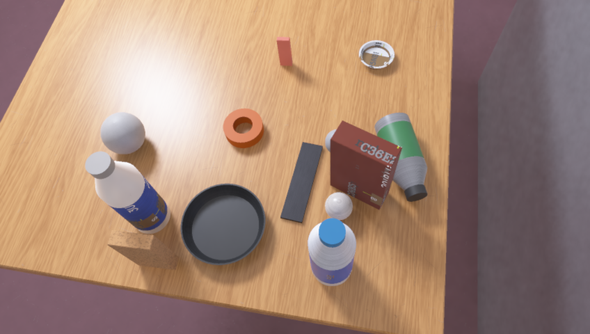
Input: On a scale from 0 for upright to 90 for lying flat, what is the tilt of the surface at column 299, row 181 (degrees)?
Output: ~90 deg
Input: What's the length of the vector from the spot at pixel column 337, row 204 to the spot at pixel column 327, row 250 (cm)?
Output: ~13.0 cm
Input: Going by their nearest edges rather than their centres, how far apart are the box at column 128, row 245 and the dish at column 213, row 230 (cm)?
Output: ~1.7 cm
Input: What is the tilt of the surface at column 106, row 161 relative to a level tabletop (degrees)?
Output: ~1 deg
